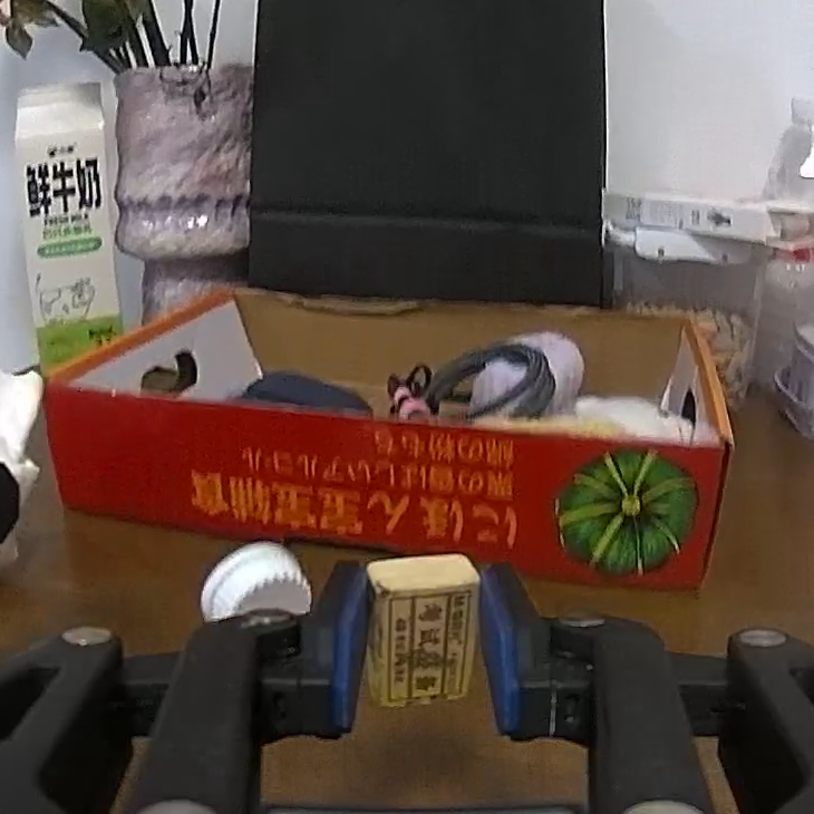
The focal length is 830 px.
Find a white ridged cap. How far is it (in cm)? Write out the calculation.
Position in the image: (255, 582)
Edge pixels: (203, 584), (306, 576)
Size in pixels = √((306 − 203)² + (584 − 576)²) = 103 px
True size ≈ 3.8 cm
Distance from the camera = focal length × true size / size in pixels = 830 × 3.8 / 103 = 30.6 cm
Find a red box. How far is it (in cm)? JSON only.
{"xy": [389, 485], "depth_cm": 35.5}
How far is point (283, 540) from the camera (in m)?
0.380
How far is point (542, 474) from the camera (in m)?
0.336
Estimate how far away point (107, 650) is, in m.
0.085
